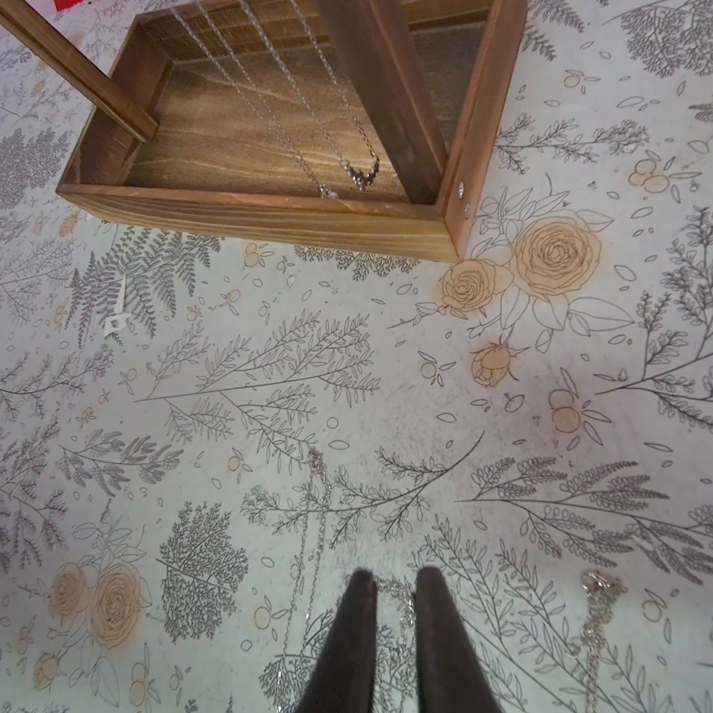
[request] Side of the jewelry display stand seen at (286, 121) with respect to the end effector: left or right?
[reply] left
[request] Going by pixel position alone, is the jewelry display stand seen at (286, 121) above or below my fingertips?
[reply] above
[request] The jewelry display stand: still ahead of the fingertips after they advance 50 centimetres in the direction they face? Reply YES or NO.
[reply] NO
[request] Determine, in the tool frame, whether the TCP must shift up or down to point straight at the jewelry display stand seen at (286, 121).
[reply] up
